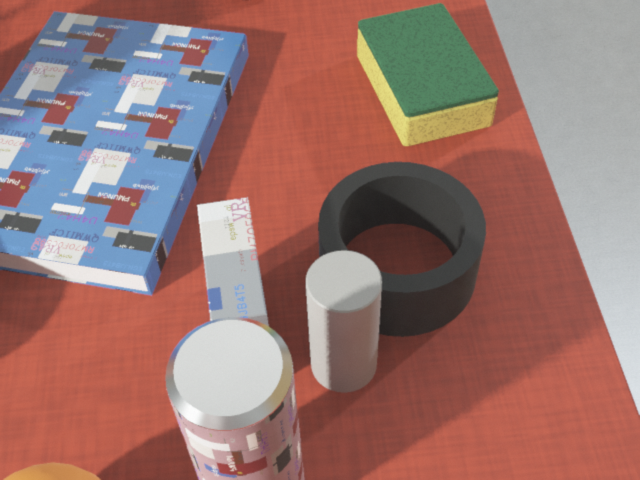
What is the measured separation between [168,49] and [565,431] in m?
0.401

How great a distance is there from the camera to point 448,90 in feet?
1.921

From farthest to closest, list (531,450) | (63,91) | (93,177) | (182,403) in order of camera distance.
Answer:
(63,91)
(93,177)
(531,450)
(182,403)

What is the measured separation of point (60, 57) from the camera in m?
0.639

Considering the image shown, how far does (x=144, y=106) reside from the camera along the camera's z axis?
603mm

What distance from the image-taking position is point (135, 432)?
47.0 cm

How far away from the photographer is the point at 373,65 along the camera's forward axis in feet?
2.044

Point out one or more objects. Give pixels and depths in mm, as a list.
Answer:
- book (108, 145): 579 mm
- cylinder (343, 319): 419 mm

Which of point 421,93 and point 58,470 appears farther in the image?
point 421,93

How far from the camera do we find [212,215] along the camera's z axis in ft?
1.530

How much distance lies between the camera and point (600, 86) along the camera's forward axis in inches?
77.47

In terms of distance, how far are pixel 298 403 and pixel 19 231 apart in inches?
8.42

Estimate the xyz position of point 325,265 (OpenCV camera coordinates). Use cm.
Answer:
(0.3, 1.3, 43.1)

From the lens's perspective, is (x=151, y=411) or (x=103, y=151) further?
(x=103, y=151)

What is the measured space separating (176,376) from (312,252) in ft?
0.712

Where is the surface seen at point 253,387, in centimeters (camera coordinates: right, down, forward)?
(-2.7, 6.0, 33.6)

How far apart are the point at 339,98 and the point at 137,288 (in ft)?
0.717

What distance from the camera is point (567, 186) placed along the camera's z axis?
5.838ft
